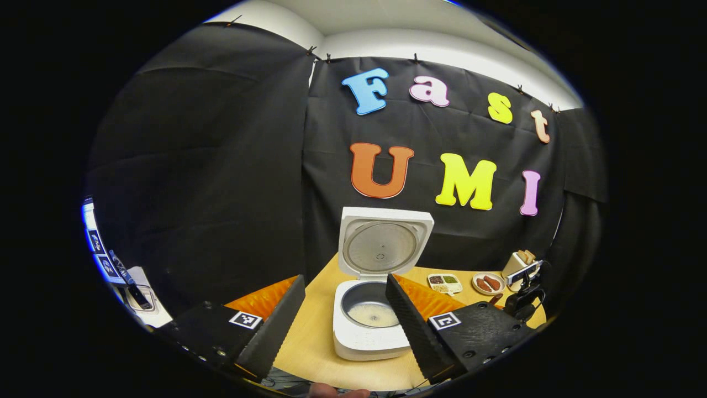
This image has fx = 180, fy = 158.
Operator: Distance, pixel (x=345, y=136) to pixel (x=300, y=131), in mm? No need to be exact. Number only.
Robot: 241
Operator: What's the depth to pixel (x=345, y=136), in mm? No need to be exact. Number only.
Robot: 858
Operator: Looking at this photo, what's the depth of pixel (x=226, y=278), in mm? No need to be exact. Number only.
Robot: 551
